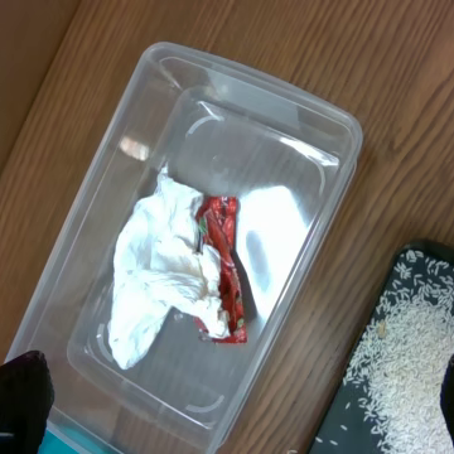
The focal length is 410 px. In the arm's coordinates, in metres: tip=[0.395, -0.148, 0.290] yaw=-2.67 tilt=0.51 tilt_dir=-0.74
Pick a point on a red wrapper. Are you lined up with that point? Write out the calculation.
Red wrapper: at (216, 216)
Where the gripper would land: (307, 276)
Offset right in the image ≈ -0.085 m
Offset up in the image ≈ 0.057 m
Image right, in the arm's axes = (cos(yaw), sin(yaw)) = (cos(-2.67), sin(-2.67)) = (-0.891, -0.454)
Image up, in the arm's axes = (-sin(yaw), cos(yaw)) = (0.454, -0.891)
Move = offset right × image right + offset up × image up = -0.085 × (-0.891, -0.454) + 0.057 × (0.454, -0.891) = (0.102, -0.012) m
New position = tip + move = (0.395, -0.148) + (0.102, -0.012) = (0.497, -0.160) m
Length of the move = √(0.102² + (-0.012)²) = 0.103 m
Lined up (within 0.02 m)? 0.103 ≥ 0.02, so no
